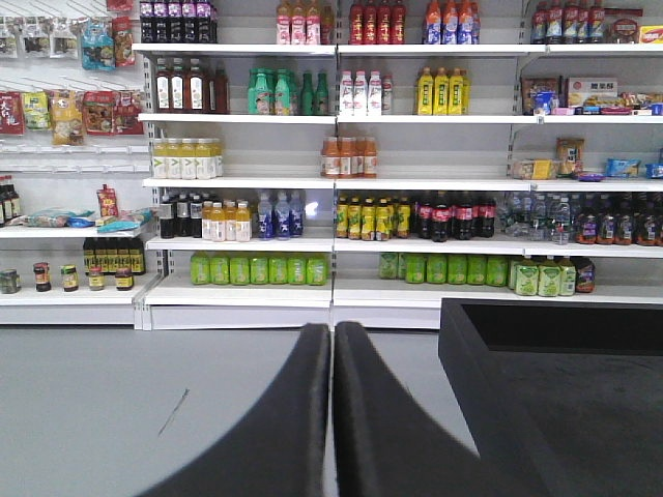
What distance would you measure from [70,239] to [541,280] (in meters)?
2.339

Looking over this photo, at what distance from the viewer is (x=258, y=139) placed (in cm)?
254.5

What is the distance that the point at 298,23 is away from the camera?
2224mm

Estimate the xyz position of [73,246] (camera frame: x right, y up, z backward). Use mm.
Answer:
(-1324, -71, -2680)

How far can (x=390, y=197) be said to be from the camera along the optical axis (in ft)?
8.139

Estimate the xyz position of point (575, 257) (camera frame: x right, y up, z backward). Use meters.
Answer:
(1.160, -0.113, -2.418)

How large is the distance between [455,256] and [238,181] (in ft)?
3.607

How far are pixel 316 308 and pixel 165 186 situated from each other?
92.6 centimetres

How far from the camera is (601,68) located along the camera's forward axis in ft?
7.867

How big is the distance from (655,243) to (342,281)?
4.724ft

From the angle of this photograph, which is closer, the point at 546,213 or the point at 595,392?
the point at 595,392

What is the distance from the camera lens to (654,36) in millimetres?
2167

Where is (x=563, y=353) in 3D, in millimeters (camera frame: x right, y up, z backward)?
(350, -180, -769)

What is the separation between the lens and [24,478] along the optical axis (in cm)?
143.2

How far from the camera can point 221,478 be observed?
2.39 inches

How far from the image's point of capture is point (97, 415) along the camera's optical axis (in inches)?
68.21

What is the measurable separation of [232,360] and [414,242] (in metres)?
0.977

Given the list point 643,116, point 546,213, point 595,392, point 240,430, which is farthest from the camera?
point 546,213

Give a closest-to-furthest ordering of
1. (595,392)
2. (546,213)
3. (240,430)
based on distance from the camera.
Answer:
(240,430)
(595,392)
(546,213)

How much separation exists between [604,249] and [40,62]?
2.767 metres

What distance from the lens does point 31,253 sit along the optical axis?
105.82 inches

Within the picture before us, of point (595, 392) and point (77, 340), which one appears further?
point (77, 340)

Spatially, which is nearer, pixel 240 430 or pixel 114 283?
pixel 240 430
